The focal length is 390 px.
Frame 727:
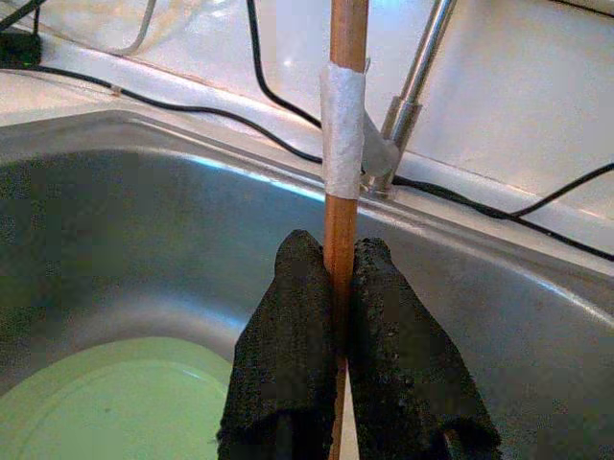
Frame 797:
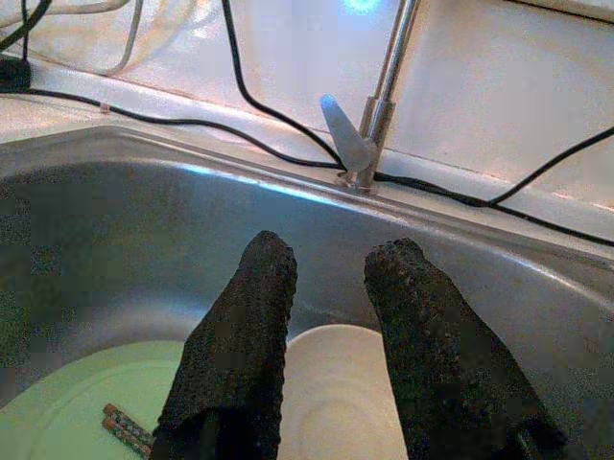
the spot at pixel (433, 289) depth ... 76 mm
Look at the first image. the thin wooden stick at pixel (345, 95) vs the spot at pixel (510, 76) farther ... the spot at pixel (510, 76)
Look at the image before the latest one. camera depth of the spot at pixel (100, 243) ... 315 mm
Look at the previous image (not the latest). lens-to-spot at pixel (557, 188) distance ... 379 mm
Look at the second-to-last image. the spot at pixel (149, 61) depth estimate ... 420 mm
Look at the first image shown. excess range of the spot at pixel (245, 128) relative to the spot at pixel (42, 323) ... 109 mm
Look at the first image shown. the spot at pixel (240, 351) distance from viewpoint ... 66 mm
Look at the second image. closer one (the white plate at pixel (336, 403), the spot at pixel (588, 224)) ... the white plate at pixel (336, 403)
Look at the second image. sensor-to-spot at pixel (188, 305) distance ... 386 mm
